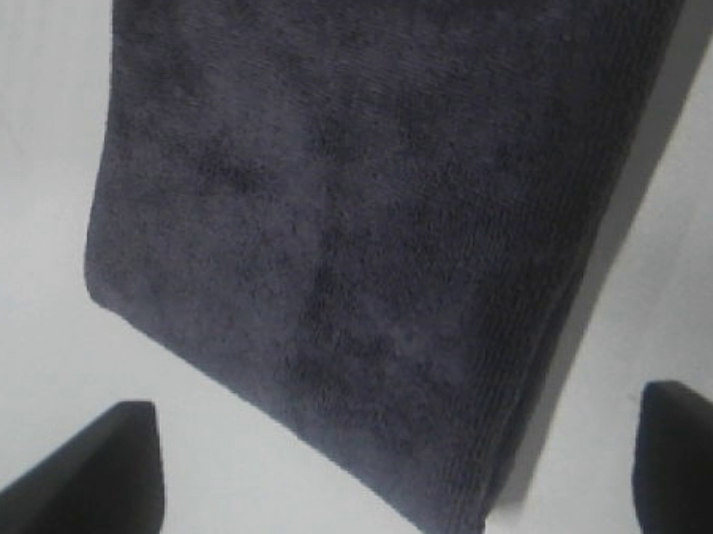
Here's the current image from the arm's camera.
### 8 cm: is the spot at (321, 176) farther than that from the camera?
(a) Yes
(b) No
a

### Give an estimate of the distance between the spot at (132, 87) and the spot at (152, 310).
(a) 10.9 cm
(b) 6.7 cm
b

### Give the depth of the spot at (152, 310) relative to the camera.
(a) 24.4 cm
(b) 14.1 cm
a

### Would you say the spot at (321, 109) or the spot at (365, 496) is farther from the camera?
(a) the spot at (365, 496)
(b) the spot at (321, 109)
a

### How far is the spot at (279, 185) from me, looking through this camera?
(a) 30.2 cm
(b) 20.3 cm
b

### Could you work out the distance between the spot at (321, 176) and the spot at (365, 496)?
(a) 9.3 cm
(b) 17.5 cm
(c) 32.9 cm
(d) 62.1 cm
a

### What's nearer the camera in this picture, the spot at (497, 318) or the spot at (132, 87)?
(a) the spot at (497, 318)
(b) the spot at (132, 87)
a

### Length of the straight line joining the spot at (497, 318) and the spot at (279, 185)?
(a) 6.9 cm
(b) 2.5 cm
(c) 11.4 cm
(d) 4.1 cm
a

